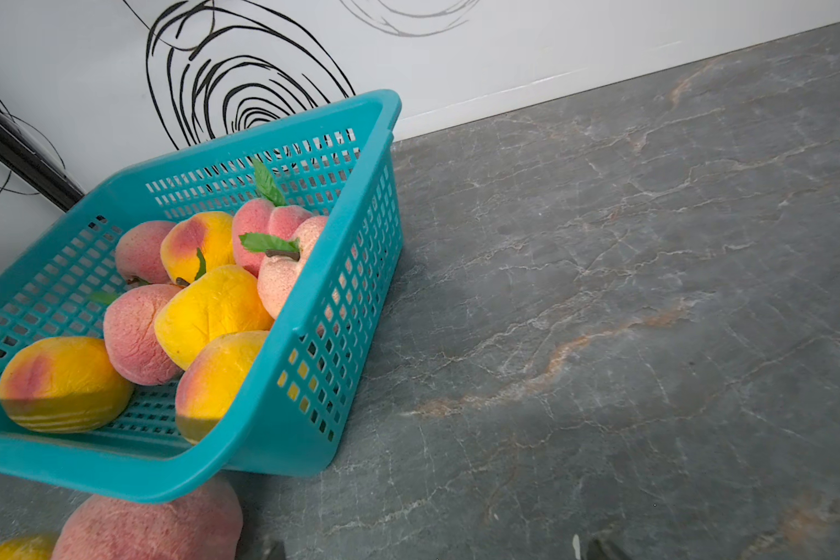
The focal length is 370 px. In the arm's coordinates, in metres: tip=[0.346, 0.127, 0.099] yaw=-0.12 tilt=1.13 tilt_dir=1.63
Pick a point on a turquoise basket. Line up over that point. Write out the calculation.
Turquoise basket: pixel (323, 151)
Going straight down, the gripper lands at: (514, 552)
Gap right in the image ≈ -0.113 m
Gap up in the image ≈ 0.261 m
Image right, in the arm's axes = (cos(yaw), sin(yaw)) = (cos(-0.12), sin(-0.12)) = (0.993, -0.120)
Image up, in the arm's axes = (-sin(yaw), cos(yaw)) = (0.120, 0.993)
Move = gap right · image right + gap up · image up = -0.113 · (0.993, -0.120) + 0.261 · (0.120, 0.993) = (-0.081, 0.273) m
Goal = tip + move = (0.346, 0.127) + (-0.081, 0.273) = (0.265, 0.400) m
Distance to move = √((-0.081)² + 0.273²) = 0.285 m
Already lined up (within 0.02 m)? 0.285 ≥ 0.02, so no
